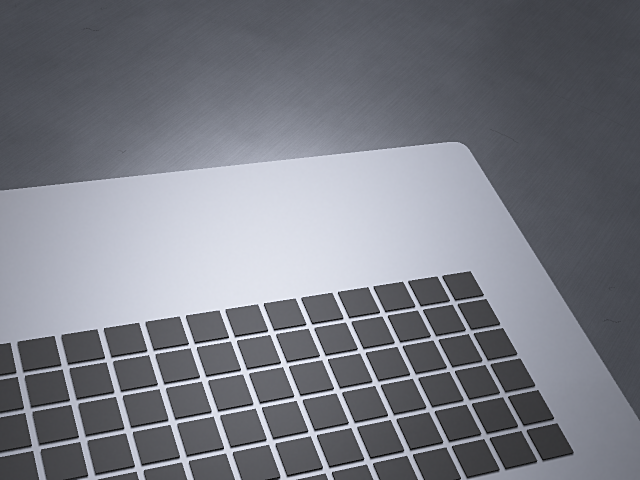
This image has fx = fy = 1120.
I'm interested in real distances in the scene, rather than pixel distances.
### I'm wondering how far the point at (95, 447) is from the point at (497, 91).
364 millimetres.

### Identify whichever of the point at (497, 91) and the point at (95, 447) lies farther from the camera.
The point at (497, 91).

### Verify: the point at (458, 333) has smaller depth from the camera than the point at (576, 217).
Yes.

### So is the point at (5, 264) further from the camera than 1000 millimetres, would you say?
No.

